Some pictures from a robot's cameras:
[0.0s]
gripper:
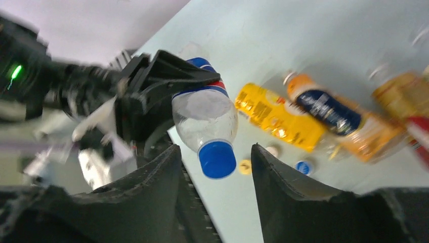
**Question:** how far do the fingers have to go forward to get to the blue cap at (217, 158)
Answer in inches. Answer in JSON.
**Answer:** {"estimate_in": 0.4}

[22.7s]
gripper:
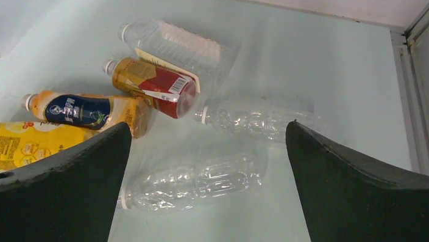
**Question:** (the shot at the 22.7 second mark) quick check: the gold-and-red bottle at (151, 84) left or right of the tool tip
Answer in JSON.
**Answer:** {"estimate": "left"}

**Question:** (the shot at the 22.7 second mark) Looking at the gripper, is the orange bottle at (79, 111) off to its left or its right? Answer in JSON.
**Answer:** {"estimate": "left"}

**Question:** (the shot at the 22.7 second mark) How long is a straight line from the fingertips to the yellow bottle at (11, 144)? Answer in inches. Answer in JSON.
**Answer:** {"estimate_in": 15.2}

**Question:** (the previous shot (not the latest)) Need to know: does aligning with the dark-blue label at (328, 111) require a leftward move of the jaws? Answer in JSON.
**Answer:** {"estimate": false}

